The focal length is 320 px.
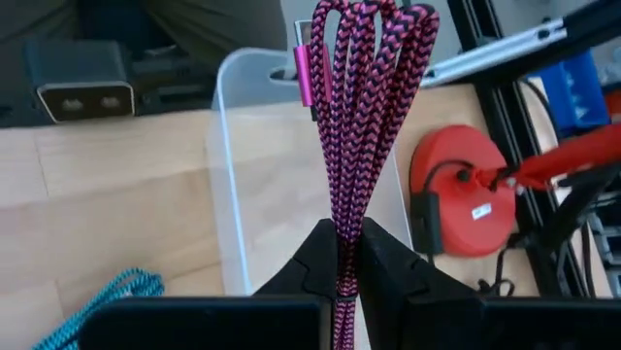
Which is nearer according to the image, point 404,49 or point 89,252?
point 404,49

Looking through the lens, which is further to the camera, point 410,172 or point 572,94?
point 572,94

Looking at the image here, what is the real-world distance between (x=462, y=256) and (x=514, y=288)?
0.102 meters

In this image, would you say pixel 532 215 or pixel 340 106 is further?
pixel 532 215

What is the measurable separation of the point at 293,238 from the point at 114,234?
12.4cm

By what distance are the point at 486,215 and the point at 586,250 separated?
260 mm

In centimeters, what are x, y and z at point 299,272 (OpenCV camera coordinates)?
(-0.3, 2.0, 6.6)

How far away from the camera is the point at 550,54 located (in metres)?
0.334

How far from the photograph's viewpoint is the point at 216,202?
0.735 feet

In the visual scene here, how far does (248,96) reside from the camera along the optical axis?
0.789ft

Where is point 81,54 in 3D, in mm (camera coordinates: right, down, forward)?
(-118, -62, 159)

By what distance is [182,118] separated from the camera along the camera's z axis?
8.98 inches

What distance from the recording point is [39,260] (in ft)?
0.576

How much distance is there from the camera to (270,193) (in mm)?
249

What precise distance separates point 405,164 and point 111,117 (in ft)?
0.857

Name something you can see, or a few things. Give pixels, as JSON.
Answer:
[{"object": "clear plastic bin", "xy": [225, 175]}, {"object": "bundled pink-and-black braided USB cable", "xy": [364, 108]}]

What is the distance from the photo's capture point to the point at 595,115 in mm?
1721

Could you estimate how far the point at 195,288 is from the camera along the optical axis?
211 mm
